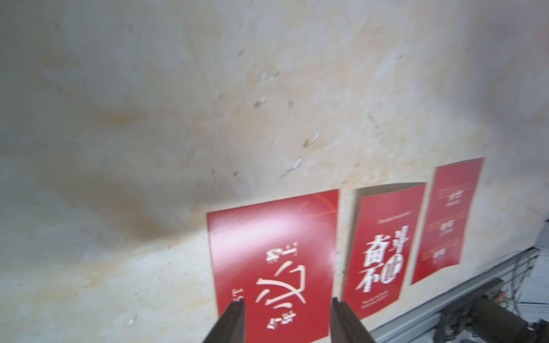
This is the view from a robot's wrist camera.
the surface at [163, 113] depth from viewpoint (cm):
10.2
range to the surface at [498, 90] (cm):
22.4
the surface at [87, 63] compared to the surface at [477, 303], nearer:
surface at [87, 63]
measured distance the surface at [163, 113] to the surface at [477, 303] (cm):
50.3
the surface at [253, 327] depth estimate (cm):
15.7
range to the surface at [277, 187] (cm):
13.7
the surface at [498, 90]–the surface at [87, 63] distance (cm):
34.2
